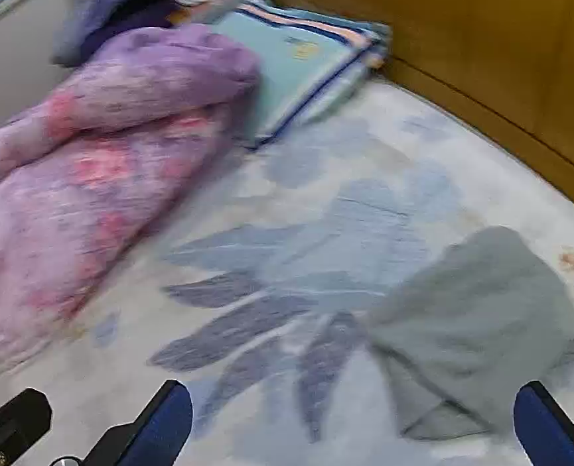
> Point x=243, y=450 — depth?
47.1 centimeters
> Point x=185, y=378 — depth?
55.9 centimeters
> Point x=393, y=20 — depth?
76.9 centimeters
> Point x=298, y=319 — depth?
57.4 centimeters
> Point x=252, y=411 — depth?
50.3 centimeters
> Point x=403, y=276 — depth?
57.0 centimeters
